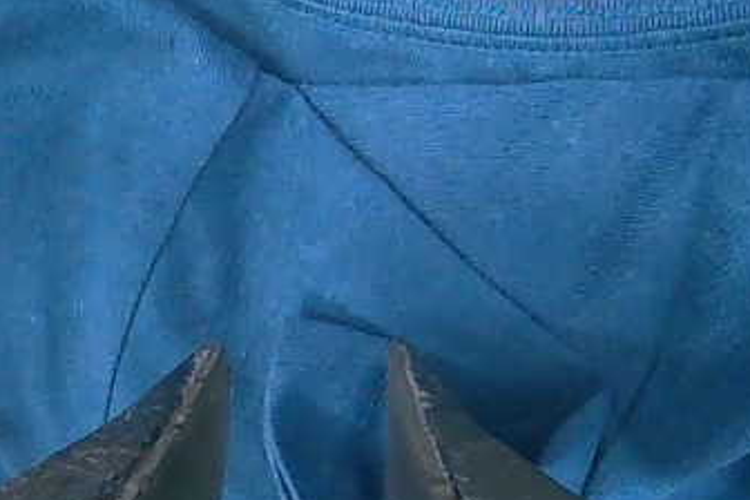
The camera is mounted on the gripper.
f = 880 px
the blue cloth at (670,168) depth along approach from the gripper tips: 3.1 centimetres
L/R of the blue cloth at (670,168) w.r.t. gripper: right
